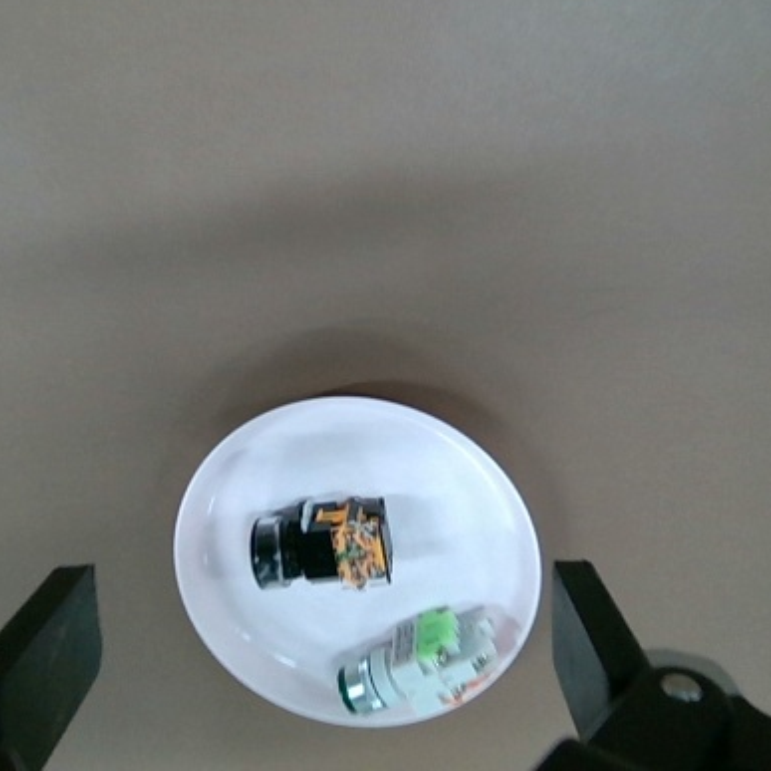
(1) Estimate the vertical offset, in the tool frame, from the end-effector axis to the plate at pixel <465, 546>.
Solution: Shift 9.4 cm down.
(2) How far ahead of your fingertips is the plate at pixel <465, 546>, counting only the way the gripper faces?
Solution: I'd say 21.7 cm.
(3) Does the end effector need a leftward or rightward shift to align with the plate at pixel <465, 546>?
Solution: Right, judging by the image.
